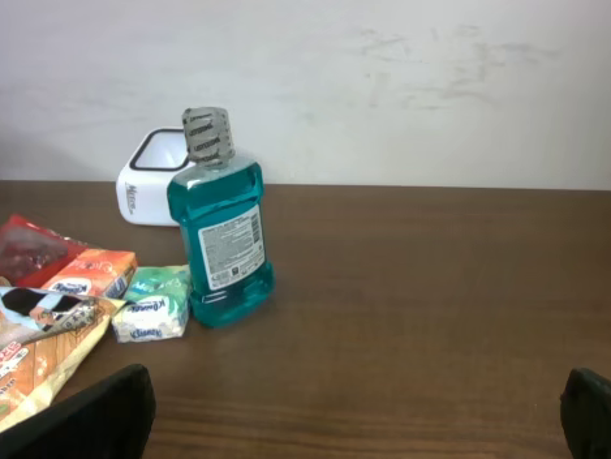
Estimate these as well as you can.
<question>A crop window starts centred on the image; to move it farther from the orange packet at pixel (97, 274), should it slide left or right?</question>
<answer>Right</answer>
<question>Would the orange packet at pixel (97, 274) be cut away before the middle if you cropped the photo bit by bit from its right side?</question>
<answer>No</answer>
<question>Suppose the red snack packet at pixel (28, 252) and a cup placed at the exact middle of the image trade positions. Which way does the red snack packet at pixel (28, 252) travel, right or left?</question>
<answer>Right</answer>
